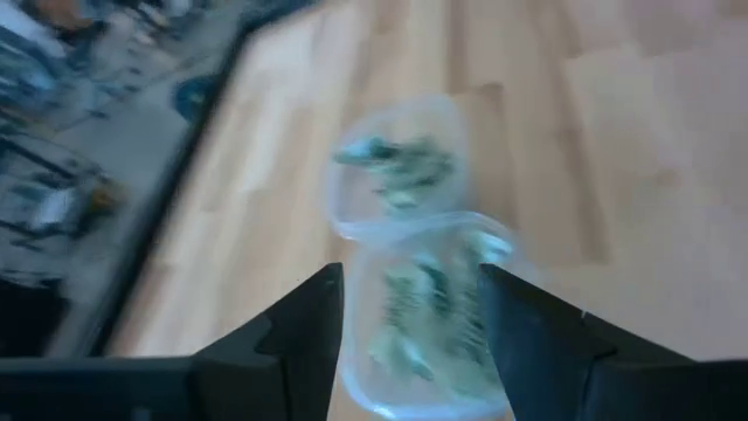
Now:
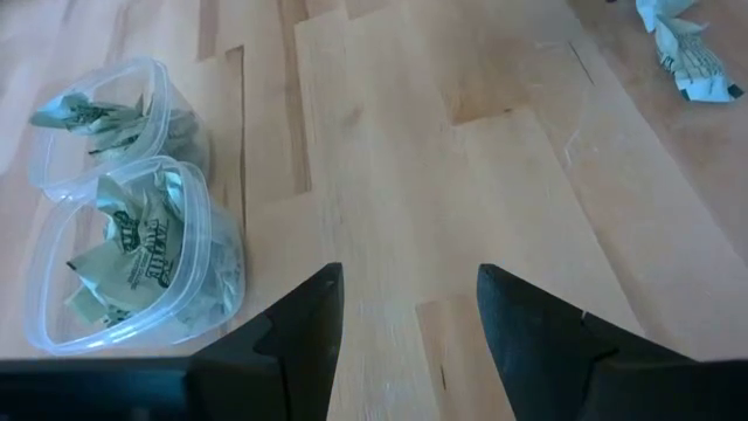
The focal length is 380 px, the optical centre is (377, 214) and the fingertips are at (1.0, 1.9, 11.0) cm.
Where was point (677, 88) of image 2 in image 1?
out of view
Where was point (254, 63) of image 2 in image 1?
[516, 104]
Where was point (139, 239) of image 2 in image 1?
[451, 302]
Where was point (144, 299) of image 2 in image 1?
[461, 375]
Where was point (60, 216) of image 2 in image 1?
[369, 262]
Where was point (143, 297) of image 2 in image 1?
[461, 373]
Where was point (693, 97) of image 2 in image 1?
out of view
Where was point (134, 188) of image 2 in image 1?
[438, 242]
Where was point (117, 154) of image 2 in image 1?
[409, 198]
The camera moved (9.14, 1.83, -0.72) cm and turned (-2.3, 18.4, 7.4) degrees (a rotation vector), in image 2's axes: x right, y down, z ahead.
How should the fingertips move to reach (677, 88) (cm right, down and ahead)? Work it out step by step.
In image 1: out of view, so can't triangulate
Estimated depth ~ 18.7 cm
Right of the camera ~ 15.0 cm
Down from the camera ~ -6.2 cm
Offset = (right, down, depth) - fingertips = (15.0, -6.2, 18.7) - (1.0, 1.9, 11.0) = (14.0, -8.1, 7.7) cm
Would the fingertips close on that exact spot? no
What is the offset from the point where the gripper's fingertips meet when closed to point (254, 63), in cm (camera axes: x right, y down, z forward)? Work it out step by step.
In image 1: (516, 104)
Lens distortion: small
Corrected for the turn = (516, 104) rotated by (2.3, -18.4, -7.4) degrees = (374, 85)
Disparity in x = 374 - 254 = 120 px
Pixels from centre = 374 - 377 = -3 px
Depth = (focal length * move right - pixels from centre * move ahead) / disparity = (380 * 9.14 - (-3) * (-0.72)) / 120 = (3473.2 - 2.16) / 120 = 3471.04 / 120 = 28.9 cm
Right of the camera = (x - centre x) * depth / focal length = (254 - 377) * 28.9 / 380 = -9.4 cm
Down from the camera = (y - centre y) * depth / focal length = (63 - 214) * 28.9 / 380 = -11.5 cm
Offset = (right, down, depth) - fingertips = (-9.4, -11.5, 28.9) - (1.0, 1.9, 11.0) = (-10.4, -13.4, 17.9) cm
Would the fingertips close on that exact spot? no
